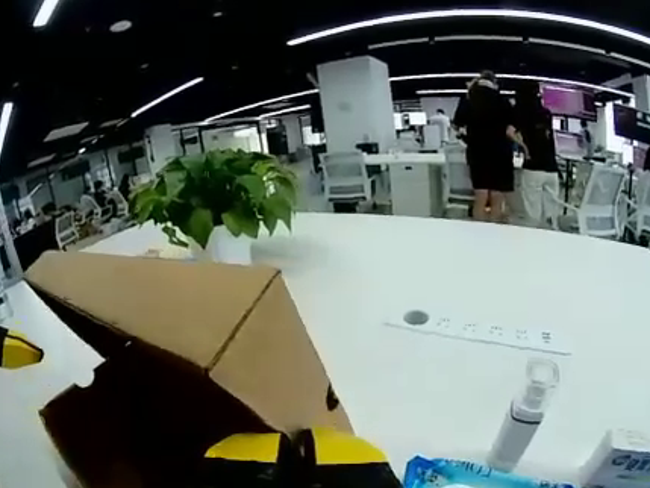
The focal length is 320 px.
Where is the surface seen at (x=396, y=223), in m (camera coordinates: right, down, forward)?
(0.223, -0.066, 0.991)

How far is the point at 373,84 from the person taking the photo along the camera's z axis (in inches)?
200.73

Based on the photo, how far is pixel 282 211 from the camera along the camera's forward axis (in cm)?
67.6

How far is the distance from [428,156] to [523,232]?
2.581m

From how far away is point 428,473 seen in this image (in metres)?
0.198

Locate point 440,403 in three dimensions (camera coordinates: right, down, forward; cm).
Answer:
(13.3, 17.3, 31.0)

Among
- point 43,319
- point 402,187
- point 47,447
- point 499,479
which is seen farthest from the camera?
point 402,187

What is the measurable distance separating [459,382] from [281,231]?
0.800 meters

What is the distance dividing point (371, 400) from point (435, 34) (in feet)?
17.997

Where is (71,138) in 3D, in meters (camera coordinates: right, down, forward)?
(-4.766, -2.222, 4.529)

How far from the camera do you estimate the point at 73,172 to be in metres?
4.697

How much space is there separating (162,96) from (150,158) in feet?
4.037

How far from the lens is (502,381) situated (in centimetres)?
32.2

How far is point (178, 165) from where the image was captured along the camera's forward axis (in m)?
0.594

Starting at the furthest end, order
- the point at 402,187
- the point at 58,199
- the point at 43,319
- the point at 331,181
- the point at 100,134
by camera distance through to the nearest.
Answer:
the point at 100,134 > the point at 58,199 > the point at 331,181 > the point at 402,187 > the point at 43,319

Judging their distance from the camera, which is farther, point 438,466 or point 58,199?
point 58,199

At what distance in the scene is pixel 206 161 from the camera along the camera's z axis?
60.3 centimetres

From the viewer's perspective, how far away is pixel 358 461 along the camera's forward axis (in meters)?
0.077

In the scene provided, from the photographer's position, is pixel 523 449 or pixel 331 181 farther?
pixel 331 181

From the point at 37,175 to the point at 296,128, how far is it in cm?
517.5

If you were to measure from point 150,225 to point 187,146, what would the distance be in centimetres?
470.1

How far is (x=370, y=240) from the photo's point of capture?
2.830 feet

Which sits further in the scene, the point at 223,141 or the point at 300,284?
the point at 223,141
